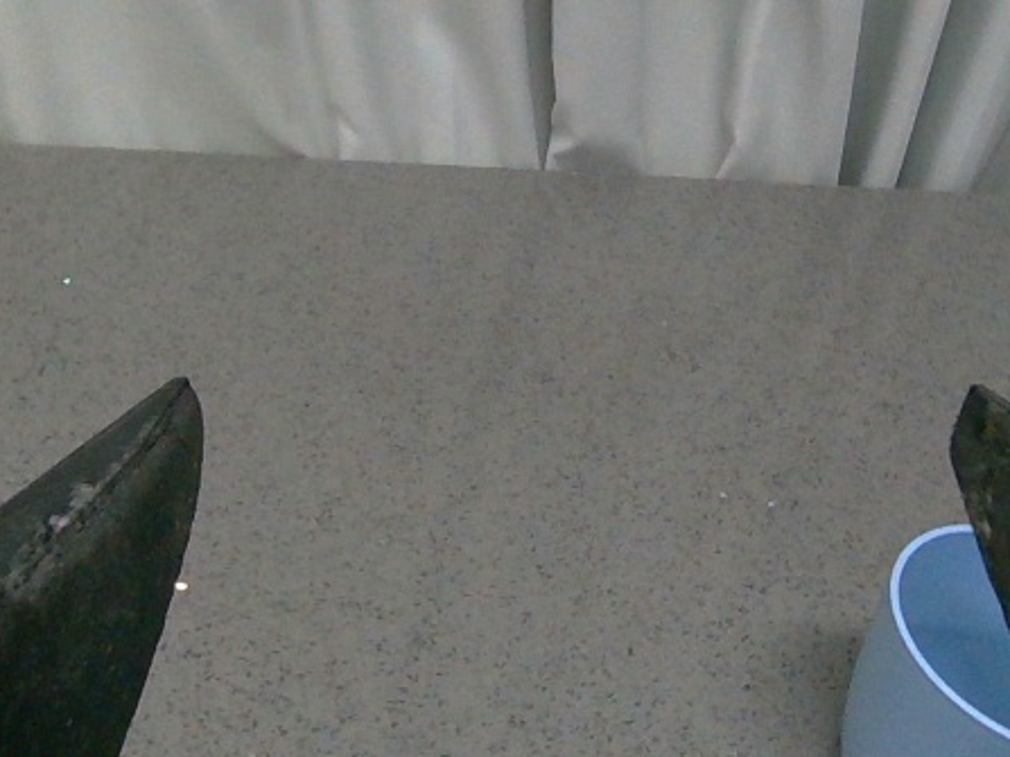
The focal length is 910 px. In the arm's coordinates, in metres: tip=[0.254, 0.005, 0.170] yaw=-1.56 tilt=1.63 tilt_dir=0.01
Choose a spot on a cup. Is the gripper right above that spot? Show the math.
Cup: pixel (941, 688)
Where the gripper would land: below the image
Offset right in the image: about 0.122 m
Offset up in the image: about 0.088 m
Image right, in the arm's axes = (cos(yaw), sin(yaw)) = (cos(-1.56), sin(-1.56)) = (0.011, -1.000)
Image up, in the arm's axes = (-sin(yaw), cos(yaw)) = (1.000, 0.011)
Move = offset right * image right + offset up * image up = 0.122 * (0.011, -1.000) + 0.088 * (1.000, 0.011) = (0.089, -0.121) m
New position = tip + move = (0.254, 0.005) + (0.089, -0.121) = (0.343, -0.116) m
Distance to move = sqrt(0.089^2 + (-0.121)^2) = 0.150 m
Lined up (within 0.02 m)? 0.150 >= 0.02, so no
